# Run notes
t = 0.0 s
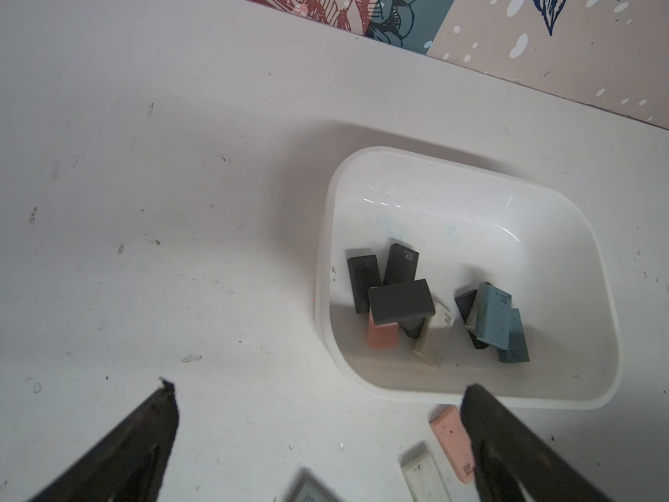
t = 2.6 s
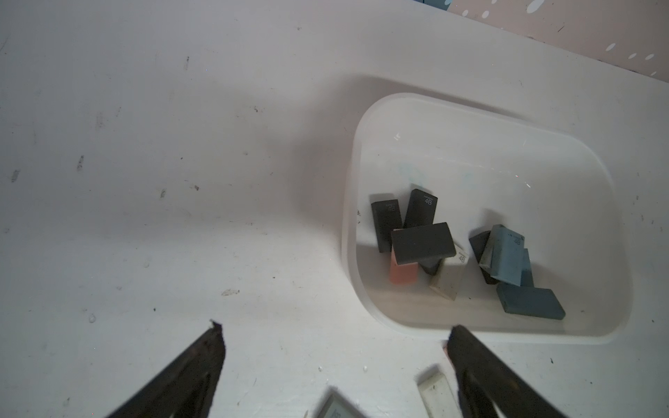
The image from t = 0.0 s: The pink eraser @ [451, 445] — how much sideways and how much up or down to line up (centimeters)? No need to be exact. right 11 centimetres, down 16 centimetres
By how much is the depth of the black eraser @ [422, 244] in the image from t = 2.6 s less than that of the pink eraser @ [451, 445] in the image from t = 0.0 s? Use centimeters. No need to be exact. 5 centimetres
